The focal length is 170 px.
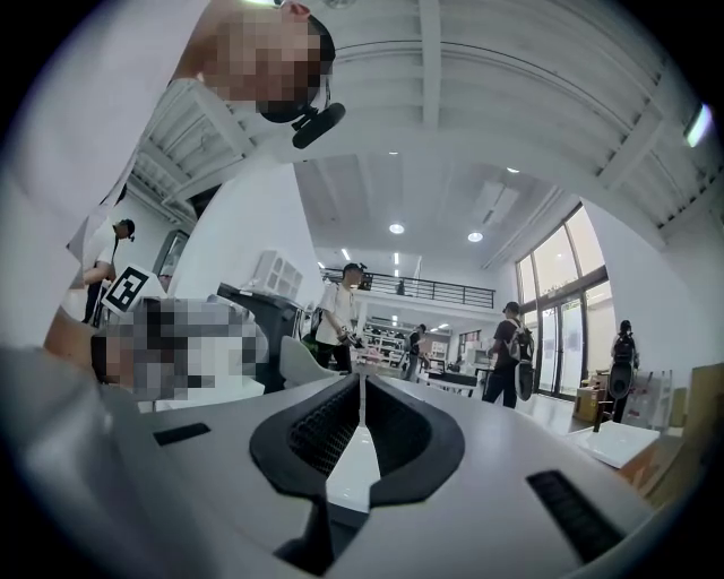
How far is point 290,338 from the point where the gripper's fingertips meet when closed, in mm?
953

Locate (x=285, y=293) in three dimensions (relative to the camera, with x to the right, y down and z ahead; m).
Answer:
(-1.389, 0.035, 2.873)

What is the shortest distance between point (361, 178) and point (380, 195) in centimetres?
82.1

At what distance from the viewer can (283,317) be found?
1239 millimetres

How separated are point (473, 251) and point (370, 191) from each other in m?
4.60

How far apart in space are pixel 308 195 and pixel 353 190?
173.4 centimetres

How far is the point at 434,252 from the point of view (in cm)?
676.8

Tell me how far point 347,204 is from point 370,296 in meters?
3.55

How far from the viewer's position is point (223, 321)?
0.488 feet

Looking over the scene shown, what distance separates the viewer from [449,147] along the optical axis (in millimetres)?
982

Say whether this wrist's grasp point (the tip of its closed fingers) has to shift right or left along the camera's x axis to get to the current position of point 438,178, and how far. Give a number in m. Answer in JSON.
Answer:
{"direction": "right", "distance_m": 2.097}

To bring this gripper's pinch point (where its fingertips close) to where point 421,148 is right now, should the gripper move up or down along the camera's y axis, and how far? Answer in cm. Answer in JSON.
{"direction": "up", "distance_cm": 116.2}

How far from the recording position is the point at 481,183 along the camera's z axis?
12.085ft

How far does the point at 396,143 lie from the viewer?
3.497ft

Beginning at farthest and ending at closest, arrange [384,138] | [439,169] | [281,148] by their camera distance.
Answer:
[439,169], [281,148], [384,138]

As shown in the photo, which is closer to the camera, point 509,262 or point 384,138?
point 384,138

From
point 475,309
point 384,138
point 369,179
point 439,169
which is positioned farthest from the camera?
point 475,309

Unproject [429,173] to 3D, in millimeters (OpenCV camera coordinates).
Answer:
(1813, -3265, 3987)

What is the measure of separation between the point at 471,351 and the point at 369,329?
4652 mm

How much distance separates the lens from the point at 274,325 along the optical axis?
3.855 ft

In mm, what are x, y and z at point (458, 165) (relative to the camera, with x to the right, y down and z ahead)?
(2476, -3286, 3501)

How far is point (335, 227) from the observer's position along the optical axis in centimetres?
681.8

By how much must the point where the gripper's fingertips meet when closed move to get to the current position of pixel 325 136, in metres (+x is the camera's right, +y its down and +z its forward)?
(-0.315, -1.355, 1.009)

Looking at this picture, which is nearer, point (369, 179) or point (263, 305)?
point (263, 305)

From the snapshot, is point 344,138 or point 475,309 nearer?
point 344,138

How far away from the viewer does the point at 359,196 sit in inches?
204.84

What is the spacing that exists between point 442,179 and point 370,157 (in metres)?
2.10
